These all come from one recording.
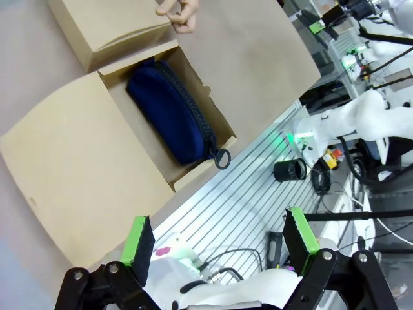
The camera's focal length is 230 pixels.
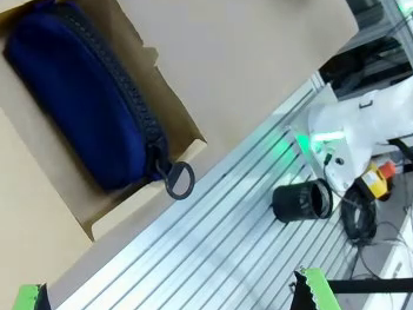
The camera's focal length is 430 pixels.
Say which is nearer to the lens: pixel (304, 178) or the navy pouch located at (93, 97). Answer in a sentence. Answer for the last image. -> The closer one is the navy pouch located at (93, 97).
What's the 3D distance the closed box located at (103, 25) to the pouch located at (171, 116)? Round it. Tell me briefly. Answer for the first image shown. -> Straight line: 0.22 m.
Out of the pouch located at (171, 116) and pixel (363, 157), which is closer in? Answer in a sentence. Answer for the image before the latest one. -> Pretty sure it's the pouch located at (171, 116).
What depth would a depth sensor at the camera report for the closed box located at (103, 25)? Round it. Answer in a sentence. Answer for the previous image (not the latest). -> It's 0.34 m away.
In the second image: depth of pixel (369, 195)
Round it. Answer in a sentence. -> I'd say 1.10 m.
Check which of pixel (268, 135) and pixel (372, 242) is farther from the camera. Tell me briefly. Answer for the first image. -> Probably pixel (372, 242).
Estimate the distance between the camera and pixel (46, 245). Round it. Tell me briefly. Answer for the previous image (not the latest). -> 0.33 m or so.
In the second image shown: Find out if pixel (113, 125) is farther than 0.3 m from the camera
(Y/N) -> Y
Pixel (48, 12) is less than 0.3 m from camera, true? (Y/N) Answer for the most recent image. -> N
